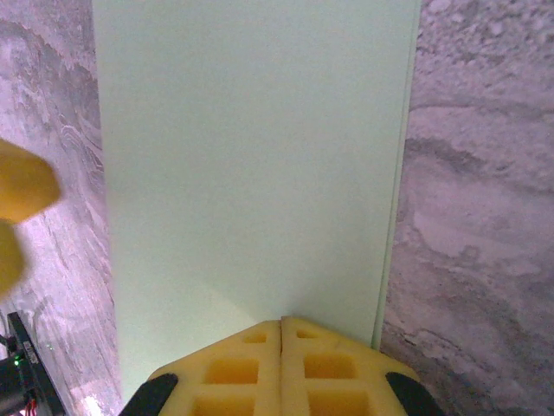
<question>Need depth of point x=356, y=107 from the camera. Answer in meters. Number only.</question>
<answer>0.071</answer>
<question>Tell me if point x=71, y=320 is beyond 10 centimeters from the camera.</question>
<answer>yes</answer>
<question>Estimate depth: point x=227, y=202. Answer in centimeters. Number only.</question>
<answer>10.5</answer>
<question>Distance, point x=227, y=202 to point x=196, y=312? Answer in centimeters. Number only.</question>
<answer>5.0</answer>
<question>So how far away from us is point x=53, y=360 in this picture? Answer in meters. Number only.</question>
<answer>0.331</answer>
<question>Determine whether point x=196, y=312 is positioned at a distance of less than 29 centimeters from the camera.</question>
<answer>yes</answer>
